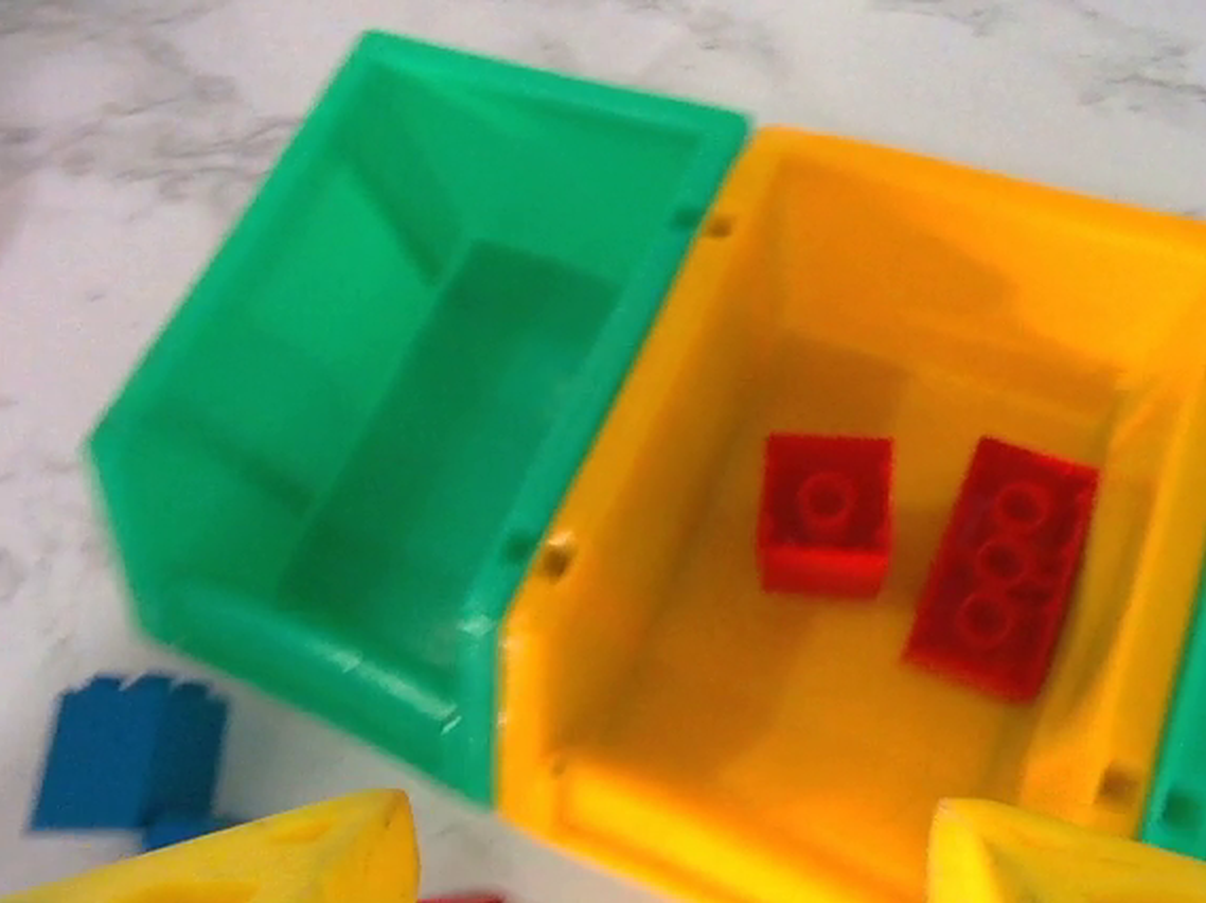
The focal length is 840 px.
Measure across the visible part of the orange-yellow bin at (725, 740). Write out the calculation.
Actual size ≈ 12.1 cm
Opposite edges: (571, 493), (1180, 644)
Size in the image = √((1180 - 571)² + (644 - 493)²) = 627 px
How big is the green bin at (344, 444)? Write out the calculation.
Actual size ≈ 18.1 cm
Opposite edges: (264, 689), (503, 65)
Size in the image = √((503 - 264)² + (689 - 65)²) = 668 px
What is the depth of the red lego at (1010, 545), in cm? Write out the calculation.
Actual size ≈ 6.4 cm
Opposite edges: (969, 683), (1038, 454)
Size in the image = √((1038 - 969)² + (683 - 454)²) = 239 px
Distance = focal length × actual size / size in the image = 840 × 6.4 / 239 = 22.5 cm
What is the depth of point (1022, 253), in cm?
19.8
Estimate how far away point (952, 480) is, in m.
0.246
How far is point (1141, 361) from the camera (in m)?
0.209
